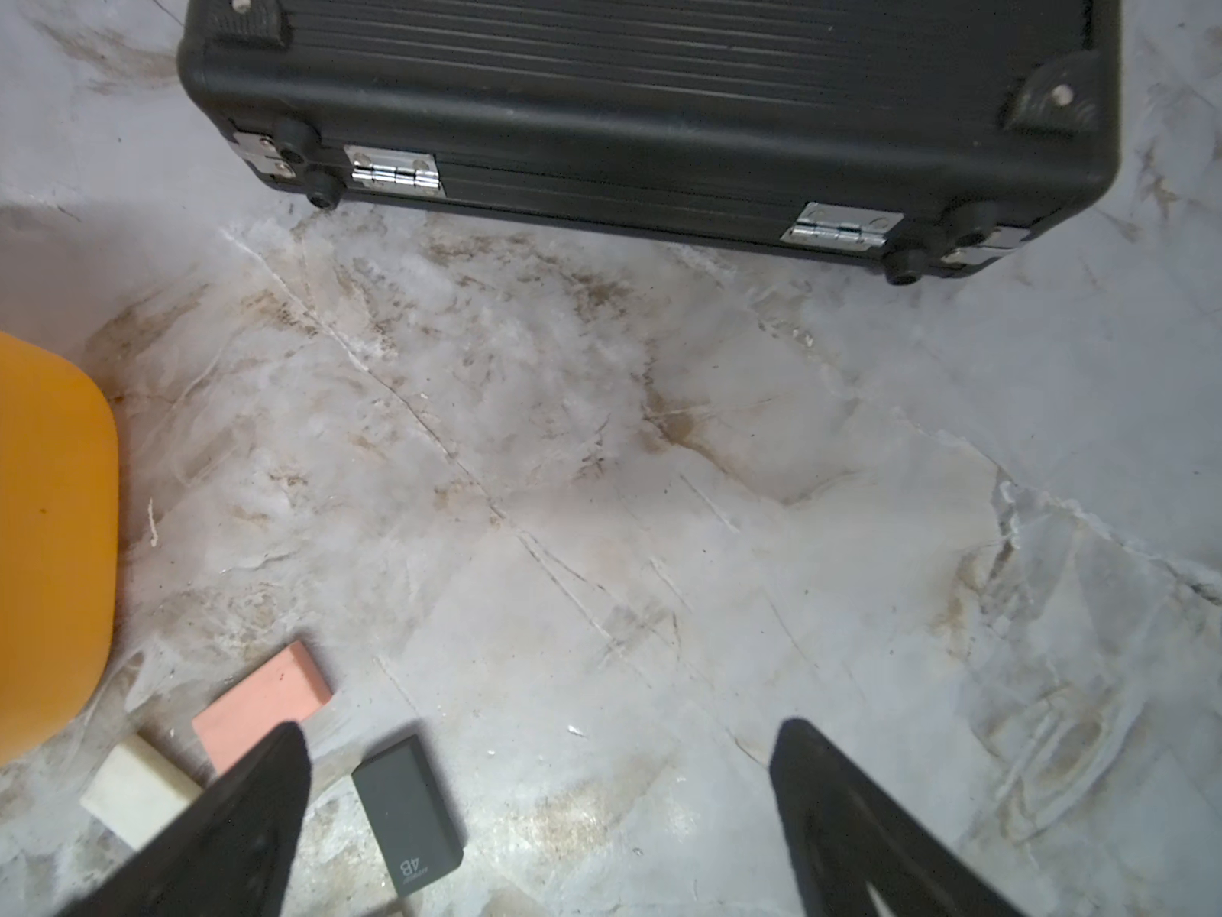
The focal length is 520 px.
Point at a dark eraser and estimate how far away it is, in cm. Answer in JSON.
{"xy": [404, 804], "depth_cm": 18.7}
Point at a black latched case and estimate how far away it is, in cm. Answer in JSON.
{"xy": [893, 135], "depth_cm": 15.5}
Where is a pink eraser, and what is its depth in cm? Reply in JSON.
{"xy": [282, 692], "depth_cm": 19.2}
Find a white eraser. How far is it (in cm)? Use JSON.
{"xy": [139, 794], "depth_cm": 18.9}
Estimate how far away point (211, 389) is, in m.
0.214
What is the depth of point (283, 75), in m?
0.160
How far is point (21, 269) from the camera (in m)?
0.221
